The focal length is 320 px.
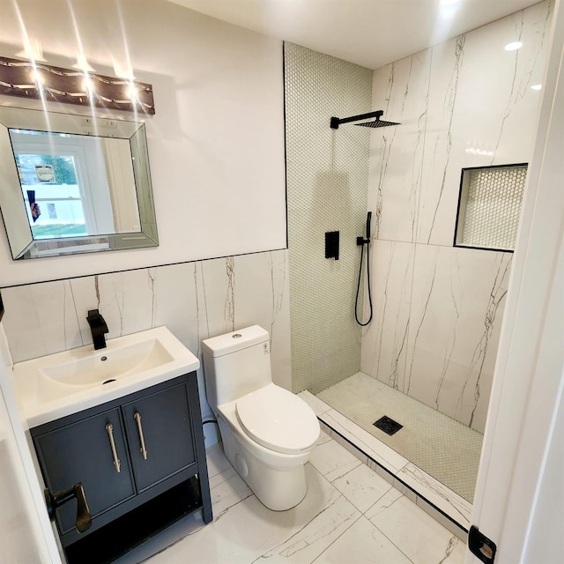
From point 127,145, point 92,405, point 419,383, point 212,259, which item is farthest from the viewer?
point 419,383

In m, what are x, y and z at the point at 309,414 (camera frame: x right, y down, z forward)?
(0.15, 0.73, 1.75)

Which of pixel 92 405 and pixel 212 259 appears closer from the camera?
pixel 92 405

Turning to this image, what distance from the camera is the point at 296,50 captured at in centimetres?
199

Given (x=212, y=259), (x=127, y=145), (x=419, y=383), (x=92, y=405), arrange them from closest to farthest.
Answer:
1. (x=92, y=405)
2. (x=127, y=145)
3. (x=212, y=259)
4. (x=419, y=383)

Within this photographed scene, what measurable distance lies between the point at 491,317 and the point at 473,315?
103mm

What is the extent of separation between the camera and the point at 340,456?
2072 millimetres

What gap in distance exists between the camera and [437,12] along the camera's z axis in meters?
1.66

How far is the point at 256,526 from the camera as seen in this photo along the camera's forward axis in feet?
5.41

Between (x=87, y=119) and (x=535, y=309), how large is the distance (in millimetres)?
1755

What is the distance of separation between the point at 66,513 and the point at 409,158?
106 inches

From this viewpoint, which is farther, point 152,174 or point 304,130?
point 304,130

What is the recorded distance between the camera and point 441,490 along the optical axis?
1.75 m

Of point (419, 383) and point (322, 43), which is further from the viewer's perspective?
point (419, 383)

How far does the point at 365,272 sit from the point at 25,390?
2.30 m

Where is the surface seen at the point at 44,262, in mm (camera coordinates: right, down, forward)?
(-1072, -89, 1441)

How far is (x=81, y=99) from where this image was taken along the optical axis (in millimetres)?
1412

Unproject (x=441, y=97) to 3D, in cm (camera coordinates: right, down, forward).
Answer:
(101, -118, 203)

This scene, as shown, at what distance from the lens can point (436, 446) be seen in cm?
209

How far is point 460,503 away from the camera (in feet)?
5.51

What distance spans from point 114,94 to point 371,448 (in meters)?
2.42

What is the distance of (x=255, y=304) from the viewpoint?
2158 mm

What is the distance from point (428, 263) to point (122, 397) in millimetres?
2037
